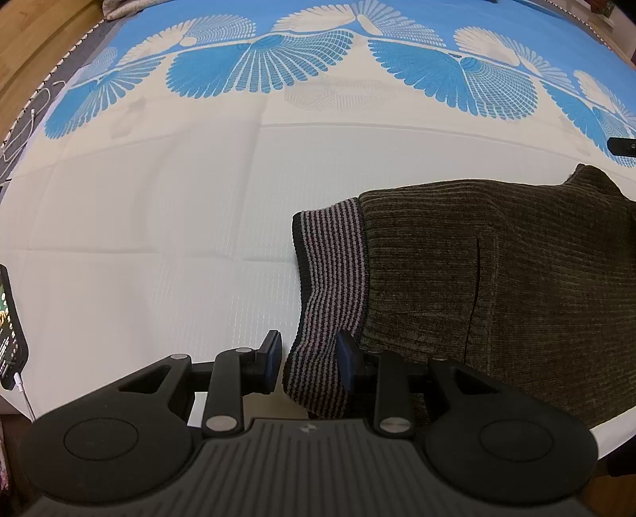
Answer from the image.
1. Estimate depth: pixel (233, 479). Use centimetres.
4.4 centimeters.
2. Depth estimate for the pants seen at (496, 278), please. Use centimetres. Not visible? Then just say none.
16.9 centimeters.
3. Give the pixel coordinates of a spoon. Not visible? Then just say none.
none
4. Depth-wise, which is further back, pixel (194, 86) or pixel (154, 329)?
Pixel (194, 86).
5. Where in the image do you see the purple-and-black striped waistband, and how far from the camera (in centimetres)? Not visible? Then just say none.
(332, 278), 17.5 centimeters
